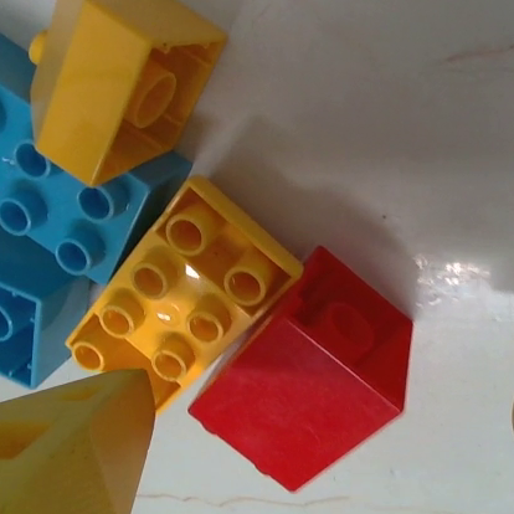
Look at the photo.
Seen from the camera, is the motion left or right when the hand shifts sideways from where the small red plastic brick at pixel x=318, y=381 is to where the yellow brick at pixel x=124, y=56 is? left
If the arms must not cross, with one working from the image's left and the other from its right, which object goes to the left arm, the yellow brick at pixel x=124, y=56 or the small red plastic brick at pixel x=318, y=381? the yellow brick
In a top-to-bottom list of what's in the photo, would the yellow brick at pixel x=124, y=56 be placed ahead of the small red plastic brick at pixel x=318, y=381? yes
